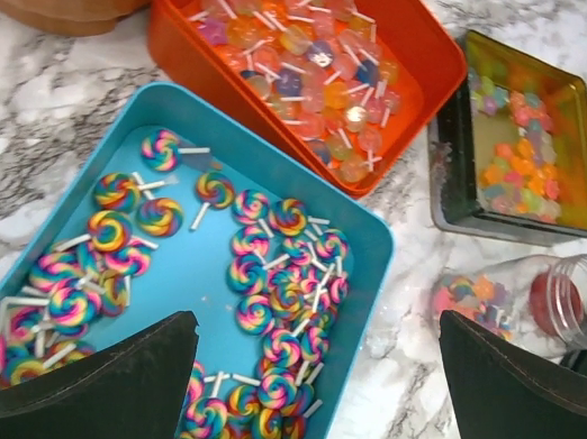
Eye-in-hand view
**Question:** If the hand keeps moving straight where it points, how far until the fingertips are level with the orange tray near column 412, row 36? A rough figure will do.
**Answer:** 316 millimetres

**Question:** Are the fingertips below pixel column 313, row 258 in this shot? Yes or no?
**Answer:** yes

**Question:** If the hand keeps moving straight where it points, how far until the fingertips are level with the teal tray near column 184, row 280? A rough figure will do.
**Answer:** 94 millimetres

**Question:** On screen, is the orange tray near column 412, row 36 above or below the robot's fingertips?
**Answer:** above

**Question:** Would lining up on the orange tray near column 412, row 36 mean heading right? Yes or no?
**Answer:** yes

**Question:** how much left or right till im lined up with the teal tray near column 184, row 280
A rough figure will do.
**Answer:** 90 millimetres to the left

